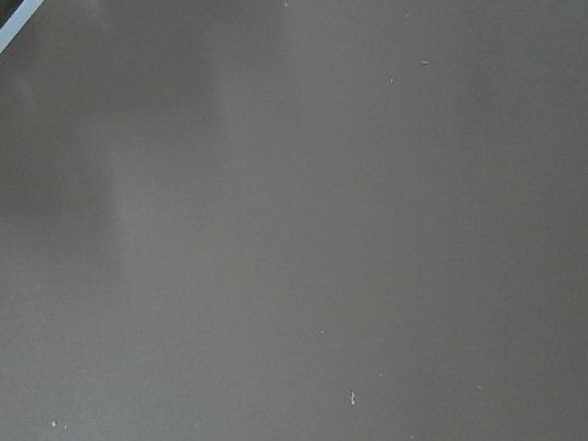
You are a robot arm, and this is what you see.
> In this image, is the spot at pixel (564, 153) over 7 inches away from the camera? (yes/no)
Yes.
> How far are the spot at pixel (69, 53) and the spot at pixel (343, 210) from each other? Measure in inches. A rough figure will do. Leave out the unit.
8
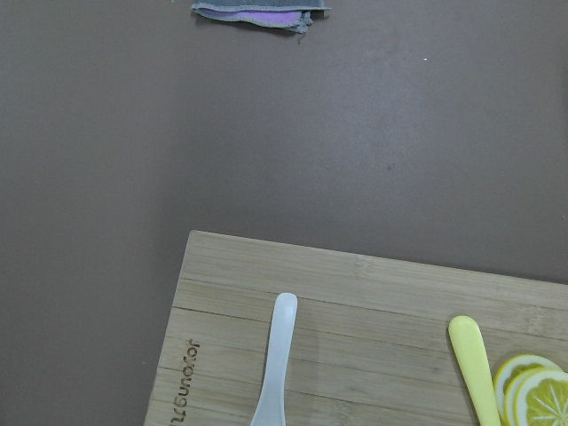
> In this image, is the spot at pixel (51, 247) over 6 inches away from the camera? (yes/no)
Yes.
> How far are the spot at pixel (87, 169) and the spot at pixel (443, 393) from each other? Measure in inches. A rough figure will do. Leave out the unit.
14
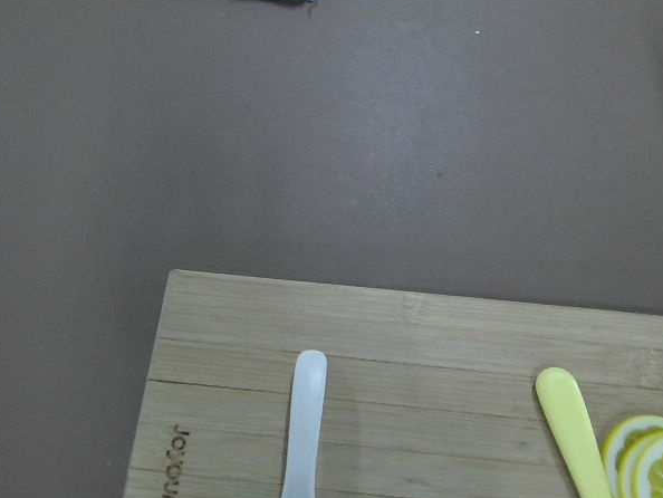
> In this image, is the spot at pixel (63, 145) over 7 inches away from the camera? (yes/no)
Yes.
> How far are the spot at pixel (458, 413) and the spot at pixel (63, 145) from each other? Measure in inches. A rough figure will do. Leave out the unit.
12
